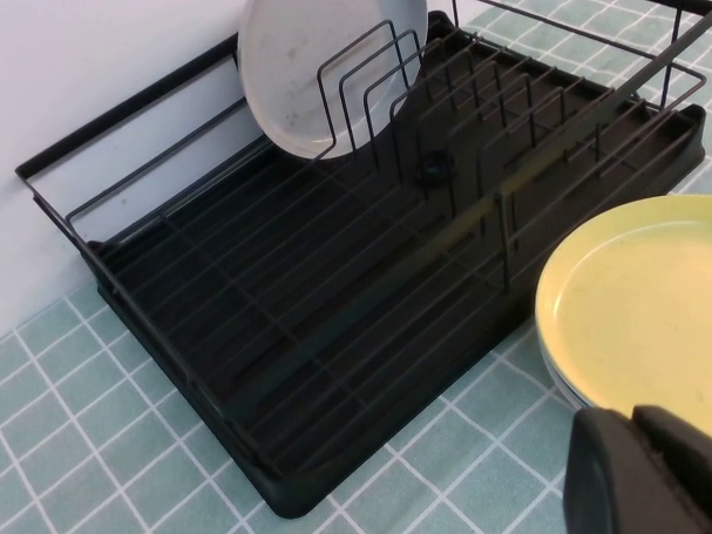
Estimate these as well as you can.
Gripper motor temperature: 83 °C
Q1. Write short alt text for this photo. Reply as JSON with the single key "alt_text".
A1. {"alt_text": "A black wire rack holding a whitish plate on a green tiled surface, with a yellow plate nearby"}

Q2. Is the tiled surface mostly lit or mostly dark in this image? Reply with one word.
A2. Lit

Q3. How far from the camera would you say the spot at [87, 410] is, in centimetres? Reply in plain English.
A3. Somewhere near 55.6 centimeters.

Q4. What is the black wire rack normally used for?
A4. Holding dishes while they dry

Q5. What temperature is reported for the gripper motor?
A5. The gripper motor temperature is 83 °C.

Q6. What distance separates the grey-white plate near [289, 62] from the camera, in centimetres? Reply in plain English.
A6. 58.5 centimeters or so.

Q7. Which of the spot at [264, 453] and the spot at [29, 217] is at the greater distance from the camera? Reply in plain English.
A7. The spot at [29, 217] is further.

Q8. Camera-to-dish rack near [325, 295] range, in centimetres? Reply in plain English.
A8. That's 56.3 centimeters.

